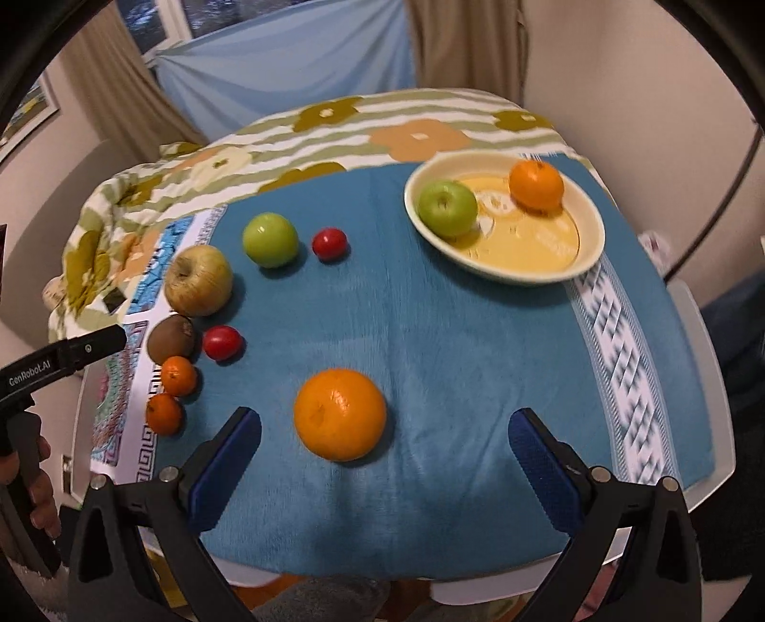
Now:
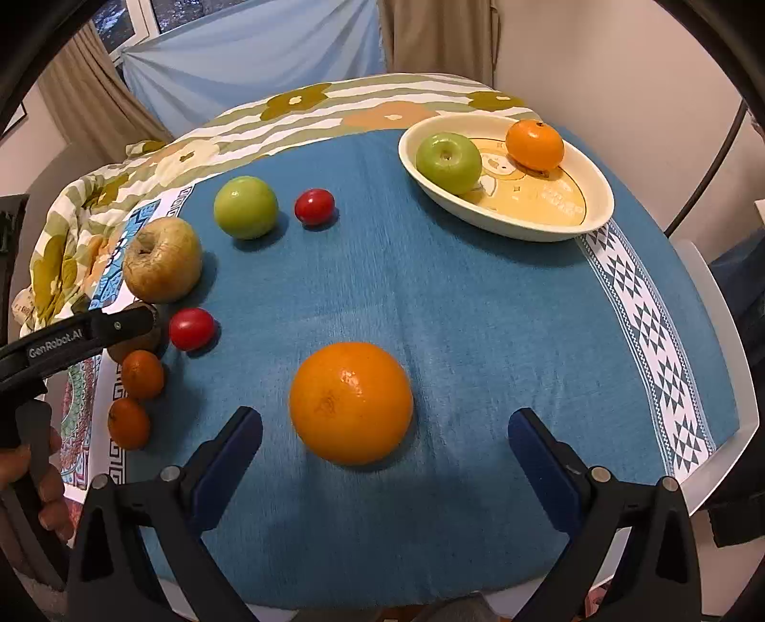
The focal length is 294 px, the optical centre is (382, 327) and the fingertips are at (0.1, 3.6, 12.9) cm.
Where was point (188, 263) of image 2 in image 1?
[220, 287]
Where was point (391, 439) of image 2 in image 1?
[365, 445]
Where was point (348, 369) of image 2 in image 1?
[337, 390]
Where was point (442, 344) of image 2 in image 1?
[420, 373]
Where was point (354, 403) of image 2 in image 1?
[339, 416]
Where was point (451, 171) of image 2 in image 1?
[446, 218]
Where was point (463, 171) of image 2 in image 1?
[456, 219]
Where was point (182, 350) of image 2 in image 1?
[213, 359]
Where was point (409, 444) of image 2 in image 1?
[383, 450]
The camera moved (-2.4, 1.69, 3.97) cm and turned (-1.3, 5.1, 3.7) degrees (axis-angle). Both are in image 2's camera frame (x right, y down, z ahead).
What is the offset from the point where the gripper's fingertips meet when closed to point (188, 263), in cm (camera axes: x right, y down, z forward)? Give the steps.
Same point in image 1: (220, 287)
Lens distortion: too large to triangulate
Estimated depth ≈ 18.1 cm
Right of the camera ≈ -14.5 cm
Down from the camera ≈ -4.7 cm
From the fingertips = (right, down, depth) − fingertips = (-14.5, -4.7, 18.1) − (0.1, 3.6, 12.9) = (-14.6, -8.3, 5.2) cm
Is that point where the fingertips would close? no
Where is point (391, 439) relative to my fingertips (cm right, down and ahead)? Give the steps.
Same point in image 1: (365, 445)
Lens distortion: small
Without the rotation = (365, 445) rotated by (1.3, -5.1, -3.7) degrees = (346, 440)
Parallax in x = 346 − 391 = -45 px
Pixels from centre = 346 − 382 = -36 px
Depth = (focal length × move right − pixels from centre × move ahead) / parallax = (294 × (-2.4) − (-36) × 3.97) / (-45) = (-705.6 − (-142.92)) / (-45) = -562.68 / (-45) = 12.5 cm
Right of the camera ≈ 0.4 cm
Down from the camera ≈ 5.0 cm
From the fingertips = (right, down, depth) − fingertips = (0.4, 5.0, 12.5) − (0.1, 3.6, 12.9) = (0.3, 1.4, -0.4) cm
Is that point where the fingertips would close? maybe
